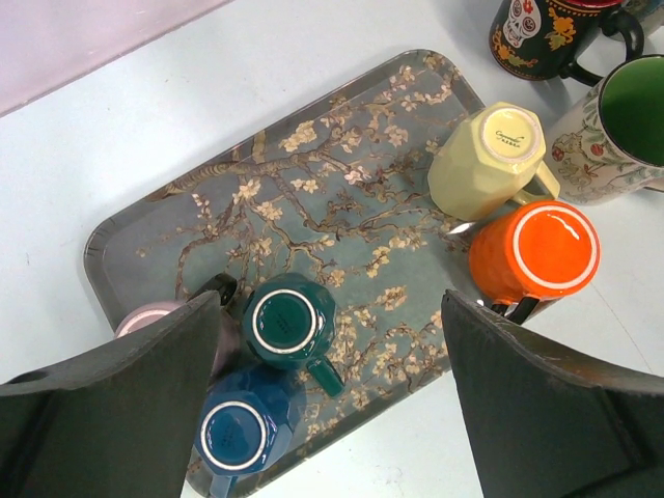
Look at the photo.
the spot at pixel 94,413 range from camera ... 7 cm.
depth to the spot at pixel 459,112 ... 45 cm.
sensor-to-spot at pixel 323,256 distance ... 42 cm.
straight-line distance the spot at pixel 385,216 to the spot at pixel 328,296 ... 14 cm.
